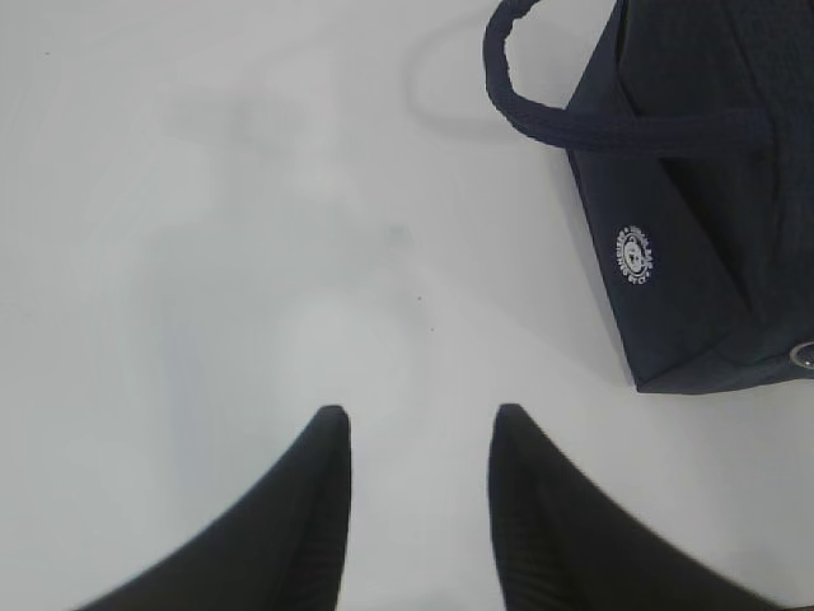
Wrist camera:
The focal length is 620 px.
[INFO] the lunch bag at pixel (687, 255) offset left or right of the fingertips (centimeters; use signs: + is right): 13.6
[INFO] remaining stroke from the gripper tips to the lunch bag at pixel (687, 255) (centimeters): 19.7
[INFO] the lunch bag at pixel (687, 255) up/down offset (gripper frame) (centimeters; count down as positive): 2.6
